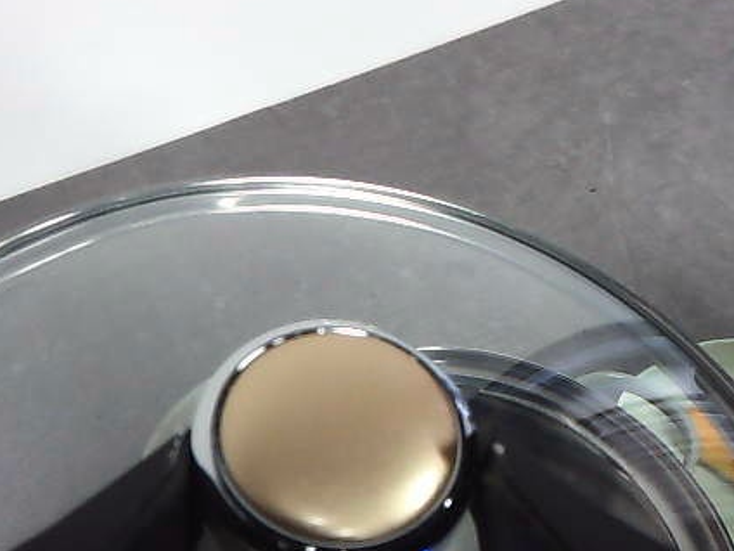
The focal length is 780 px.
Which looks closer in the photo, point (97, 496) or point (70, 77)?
point (97, 496)

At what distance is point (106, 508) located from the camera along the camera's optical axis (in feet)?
0.322

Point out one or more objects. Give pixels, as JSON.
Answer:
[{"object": "glass lid", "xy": [28, 359]}]

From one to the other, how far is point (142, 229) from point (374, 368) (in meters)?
0.109

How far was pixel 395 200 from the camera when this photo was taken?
22.0 cm

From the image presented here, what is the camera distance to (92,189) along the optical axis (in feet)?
2.451

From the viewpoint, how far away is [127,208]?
0.210m

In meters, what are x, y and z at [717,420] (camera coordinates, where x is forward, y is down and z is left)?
(0.189, 0.034, -0.083)

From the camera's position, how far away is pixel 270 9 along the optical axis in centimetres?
76.9

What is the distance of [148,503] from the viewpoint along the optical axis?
0.100 metres

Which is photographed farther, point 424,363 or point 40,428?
point 40,428

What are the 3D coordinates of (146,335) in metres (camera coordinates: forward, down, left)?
(0.211, 0.016, 0.060)

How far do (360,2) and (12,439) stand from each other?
0.703m

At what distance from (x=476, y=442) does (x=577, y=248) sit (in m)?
0.573

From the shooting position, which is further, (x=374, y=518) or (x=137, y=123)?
(x=137, y=123)

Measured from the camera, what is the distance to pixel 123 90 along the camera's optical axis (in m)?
0.732

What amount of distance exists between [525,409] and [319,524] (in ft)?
0.318

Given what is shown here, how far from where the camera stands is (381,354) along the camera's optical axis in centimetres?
12.7
